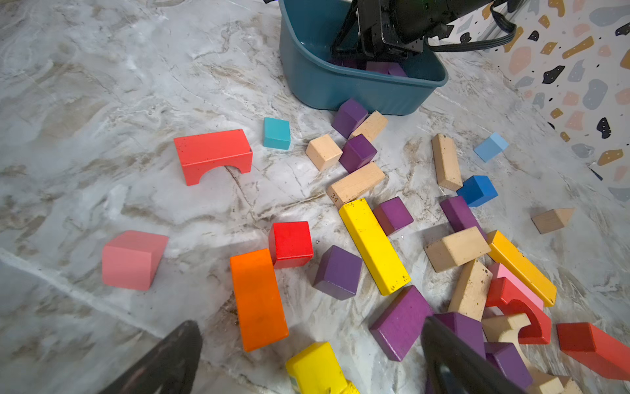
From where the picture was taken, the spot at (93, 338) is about 5.4 inches away.
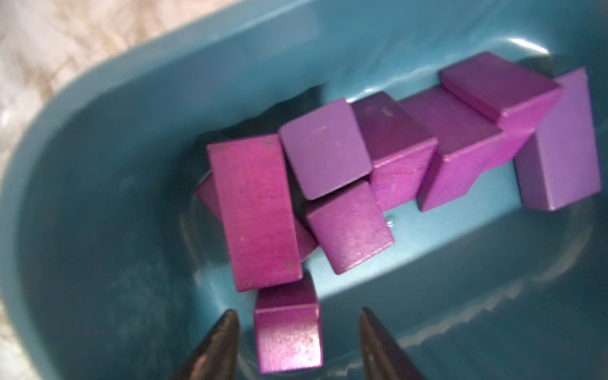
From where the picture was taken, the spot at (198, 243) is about 4.3 inches away.
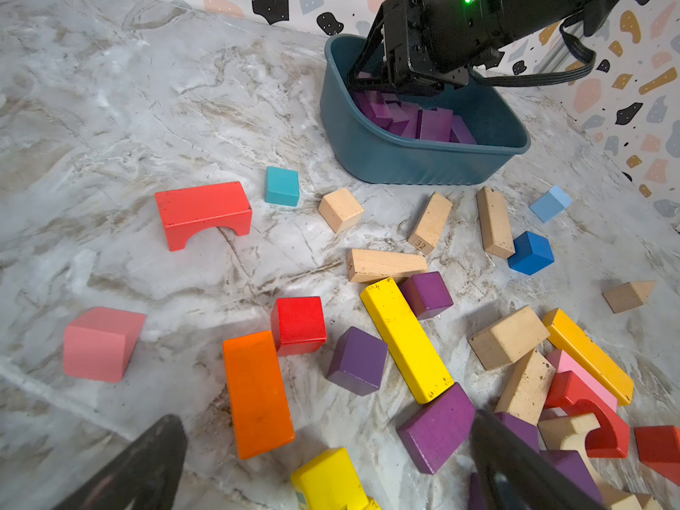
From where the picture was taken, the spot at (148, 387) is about 6.2 inches away.
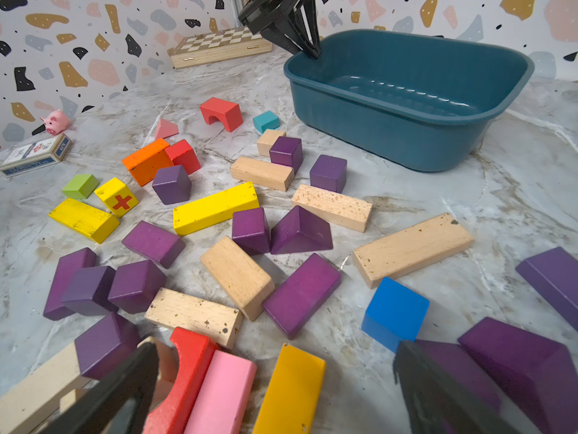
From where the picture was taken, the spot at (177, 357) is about 6.9 inches away.
